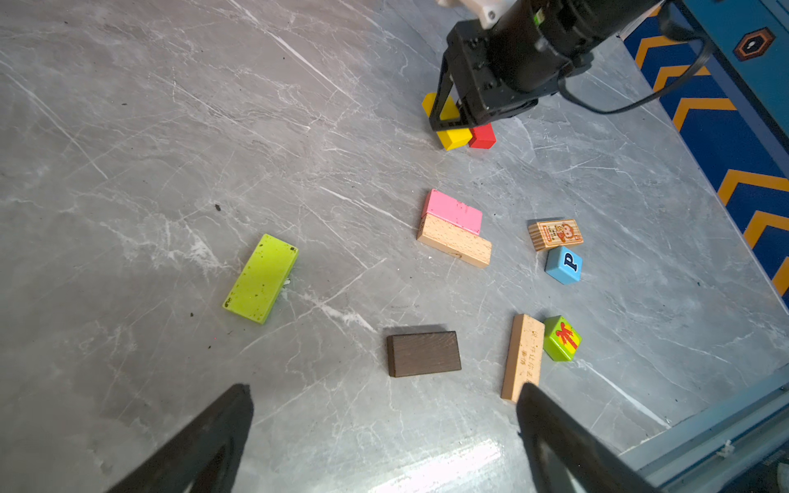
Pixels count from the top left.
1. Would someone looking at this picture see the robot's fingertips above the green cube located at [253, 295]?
No.
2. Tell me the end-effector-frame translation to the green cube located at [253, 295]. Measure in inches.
Left 3.8 inches, down 1.5 inches and forward 4.2 inches.
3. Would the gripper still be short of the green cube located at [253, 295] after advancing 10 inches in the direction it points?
No.
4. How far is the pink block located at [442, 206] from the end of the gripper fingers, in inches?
8.5 inches.
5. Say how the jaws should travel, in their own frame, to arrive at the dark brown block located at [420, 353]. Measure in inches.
Right 1.2 inches, down 3.6 inches and forward 4.0 inches.
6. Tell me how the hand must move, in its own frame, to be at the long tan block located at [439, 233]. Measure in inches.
Right 2.2 inches, down 1.1 inches and forward 7.3 inches.
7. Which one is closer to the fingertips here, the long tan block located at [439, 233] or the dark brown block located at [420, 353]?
The dark brown block.
